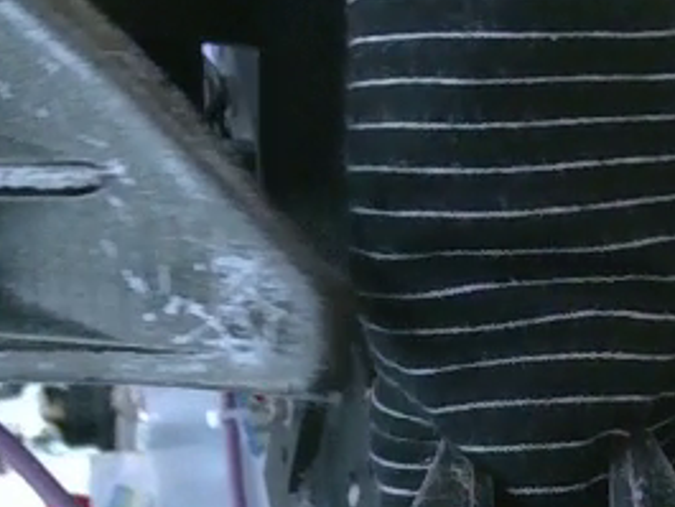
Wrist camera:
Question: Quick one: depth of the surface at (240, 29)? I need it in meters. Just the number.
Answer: 0.208

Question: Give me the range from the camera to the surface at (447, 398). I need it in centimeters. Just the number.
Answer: 13.2

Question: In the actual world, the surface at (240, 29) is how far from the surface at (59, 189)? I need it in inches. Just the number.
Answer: 3.1

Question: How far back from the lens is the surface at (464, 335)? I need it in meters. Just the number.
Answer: 0.133

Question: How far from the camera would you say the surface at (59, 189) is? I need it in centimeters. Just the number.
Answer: 13.7

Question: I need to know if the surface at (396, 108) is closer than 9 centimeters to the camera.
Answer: No

